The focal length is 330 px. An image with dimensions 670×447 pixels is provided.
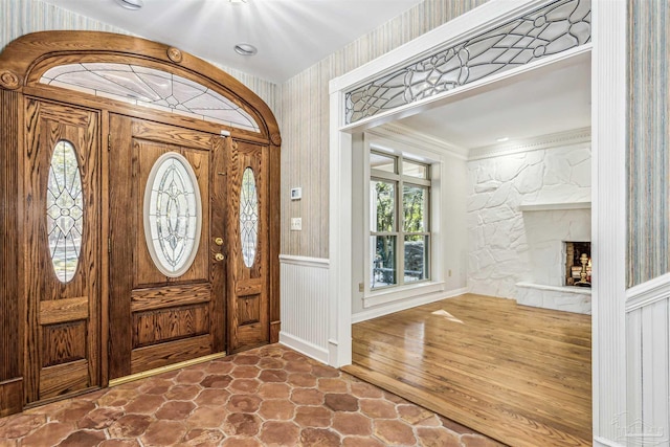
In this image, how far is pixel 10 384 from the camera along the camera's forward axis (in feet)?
7.06

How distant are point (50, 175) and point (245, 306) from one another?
189 centimetres

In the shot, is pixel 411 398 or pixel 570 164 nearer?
pixel 411 398

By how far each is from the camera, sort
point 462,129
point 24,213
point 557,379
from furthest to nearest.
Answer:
point 462,129 > point 557,379 > point 24,213

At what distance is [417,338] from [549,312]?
247 cm

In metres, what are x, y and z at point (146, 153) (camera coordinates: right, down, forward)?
(-1.58, -0.59, 2.77)

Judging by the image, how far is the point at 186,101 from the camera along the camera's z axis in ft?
9.87

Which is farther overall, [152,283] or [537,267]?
[537,267]

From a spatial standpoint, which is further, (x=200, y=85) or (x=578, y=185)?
(x=578, y=185)

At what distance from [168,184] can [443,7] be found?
2532 millimetres

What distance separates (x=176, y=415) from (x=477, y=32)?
10.1ft

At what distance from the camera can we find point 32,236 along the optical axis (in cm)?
226

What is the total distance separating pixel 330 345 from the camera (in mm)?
2973

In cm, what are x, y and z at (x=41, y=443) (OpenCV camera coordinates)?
(-166, 124, 188)

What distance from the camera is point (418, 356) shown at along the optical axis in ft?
10.3

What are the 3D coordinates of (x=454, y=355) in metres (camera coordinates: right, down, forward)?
(1.15, 1.26, 3.17)

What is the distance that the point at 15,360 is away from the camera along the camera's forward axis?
2.18 m

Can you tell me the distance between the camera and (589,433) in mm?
1942

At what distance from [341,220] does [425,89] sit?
124 centimetres

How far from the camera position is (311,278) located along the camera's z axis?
10.5 ft

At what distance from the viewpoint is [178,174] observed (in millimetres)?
2939

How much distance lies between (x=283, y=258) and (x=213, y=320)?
2.96 feet

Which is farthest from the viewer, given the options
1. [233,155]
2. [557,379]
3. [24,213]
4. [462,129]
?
[462,129]
